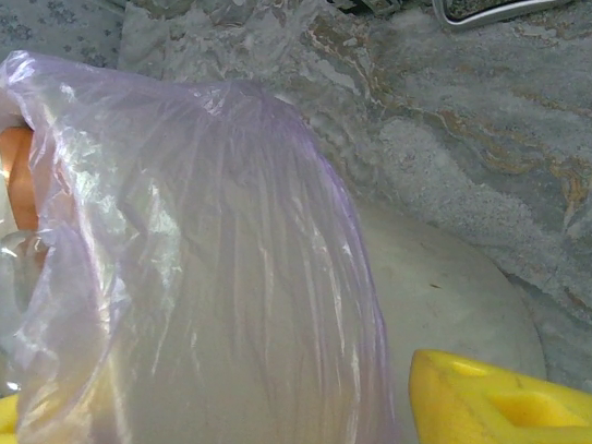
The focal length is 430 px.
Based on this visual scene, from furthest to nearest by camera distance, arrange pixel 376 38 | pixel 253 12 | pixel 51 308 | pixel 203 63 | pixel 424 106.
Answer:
pixel 203 63, pixel 253 12, pixel 376 38, pixel 424 106, pixel 51 308

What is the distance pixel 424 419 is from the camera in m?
0.087

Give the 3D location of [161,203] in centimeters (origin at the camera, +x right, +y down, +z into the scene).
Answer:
(-2.3, -0.3, 7.4)

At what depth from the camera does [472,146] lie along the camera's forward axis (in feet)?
1.080

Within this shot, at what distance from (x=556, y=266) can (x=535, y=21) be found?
0.177 meters

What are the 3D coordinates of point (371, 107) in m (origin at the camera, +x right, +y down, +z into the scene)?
(0.069, -0.106, 0.393)

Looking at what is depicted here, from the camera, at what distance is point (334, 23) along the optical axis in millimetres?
432

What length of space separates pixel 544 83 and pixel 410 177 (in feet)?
0.382

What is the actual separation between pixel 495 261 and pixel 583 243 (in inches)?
2.17

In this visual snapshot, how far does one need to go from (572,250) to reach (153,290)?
295 millimetres

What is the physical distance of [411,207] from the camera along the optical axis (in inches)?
14.08

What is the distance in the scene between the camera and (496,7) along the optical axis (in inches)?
12.56

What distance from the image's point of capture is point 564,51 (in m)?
0.294

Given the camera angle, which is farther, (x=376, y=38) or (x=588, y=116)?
(x=376, y=38)

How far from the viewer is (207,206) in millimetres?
79

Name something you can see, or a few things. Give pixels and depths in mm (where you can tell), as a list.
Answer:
- bag-covered wall [207,310]
- metal handle [508,10]: 314 mm

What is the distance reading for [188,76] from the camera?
1.974 feet

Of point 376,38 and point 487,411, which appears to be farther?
point 376,38
